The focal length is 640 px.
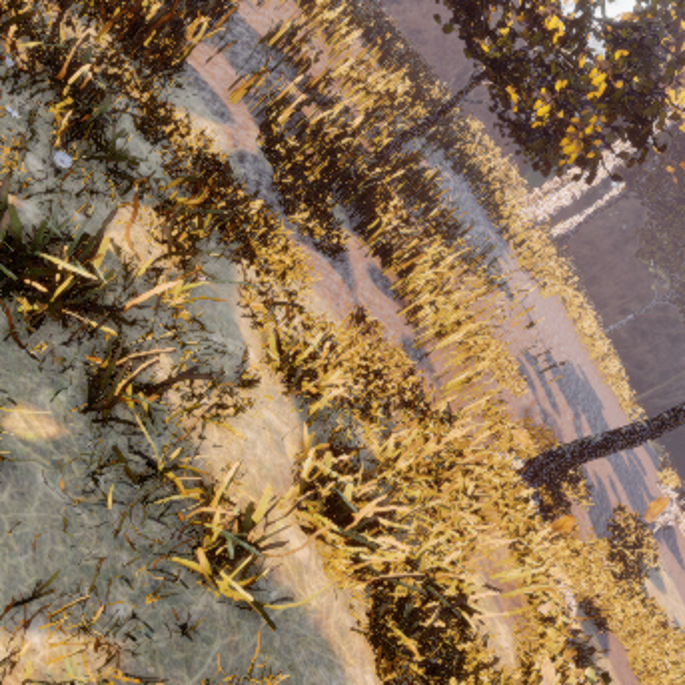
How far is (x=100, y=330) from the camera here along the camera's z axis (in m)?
7.43

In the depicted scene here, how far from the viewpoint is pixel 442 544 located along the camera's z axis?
35.2ft

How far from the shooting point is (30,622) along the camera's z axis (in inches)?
177

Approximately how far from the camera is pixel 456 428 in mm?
15069

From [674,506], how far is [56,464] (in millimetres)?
40026

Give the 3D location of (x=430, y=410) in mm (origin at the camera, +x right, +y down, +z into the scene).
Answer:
(1918, 1602, 14482)

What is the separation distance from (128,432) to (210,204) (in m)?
5.36

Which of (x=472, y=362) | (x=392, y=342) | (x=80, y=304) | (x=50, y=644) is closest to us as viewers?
(x=50, y=644)

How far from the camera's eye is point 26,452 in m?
5.55

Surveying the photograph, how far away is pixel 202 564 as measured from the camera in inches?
233

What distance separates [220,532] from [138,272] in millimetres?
3716

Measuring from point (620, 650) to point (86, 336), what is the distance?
17.8 m

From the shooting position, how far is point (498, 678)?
34.3 ft

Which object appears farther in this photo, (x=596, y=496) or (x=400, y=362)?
(x=596, y=496)

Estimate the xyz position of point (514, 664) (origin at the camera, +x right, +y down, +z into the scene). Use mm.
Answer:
(3387, 6399, 12222)

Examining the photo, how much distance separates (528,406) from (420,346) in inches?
313

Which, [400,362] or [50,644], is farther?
[400,362]

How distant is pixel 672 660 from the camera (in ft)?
68.0

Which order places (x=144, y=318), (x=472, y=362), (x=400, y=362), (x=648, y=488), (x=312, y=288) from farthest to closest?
(x=648, y=488)
(x=472, y=362)
(x=400, y=362)
(x=312, y=288)
(x=144, y=318)

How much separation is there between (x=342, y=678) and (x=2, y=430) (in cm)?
477

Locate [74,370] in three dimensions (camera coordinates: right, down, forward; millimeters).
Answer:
(-2886, 317, 6652)

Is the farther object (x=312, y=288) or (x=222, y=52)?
(x=222, y=52)

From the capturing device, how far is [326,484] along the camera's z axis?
28.0 feet
